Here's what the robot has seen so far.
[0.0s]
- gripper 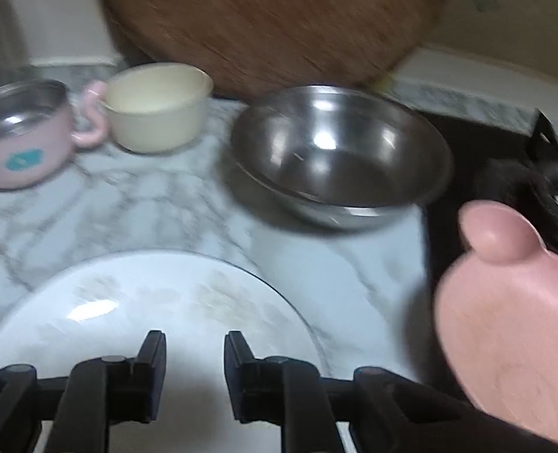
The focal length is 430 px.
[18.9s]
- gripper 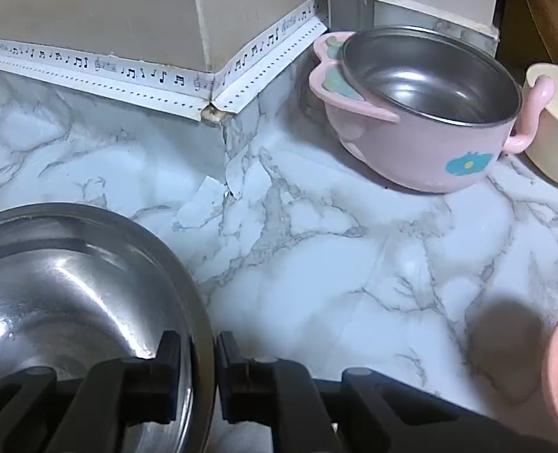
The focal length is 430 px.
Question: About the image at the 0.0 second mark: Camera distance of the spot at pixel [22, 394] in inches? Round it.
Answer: 3 in

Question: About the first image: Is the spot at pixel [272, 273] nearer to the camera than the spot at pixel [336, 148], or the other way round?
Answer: The spot at pixel [272, 273]

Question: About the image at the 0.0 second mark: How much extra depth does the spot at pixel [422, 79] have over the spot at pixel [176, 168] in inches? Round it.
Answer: 6 in

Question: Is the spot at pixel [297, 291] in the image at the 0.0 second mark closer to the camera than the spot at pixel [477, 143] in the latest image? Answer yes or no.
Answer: No

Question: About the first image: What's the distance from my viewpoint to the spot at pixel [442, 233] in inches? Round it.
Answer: 14 in

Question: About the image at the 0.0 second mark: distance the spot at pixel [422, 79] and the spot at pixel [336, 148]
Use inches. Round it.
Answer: 9 in

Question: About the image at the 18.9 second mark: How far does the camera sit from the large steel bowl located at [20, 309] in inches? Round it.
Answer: 7 in

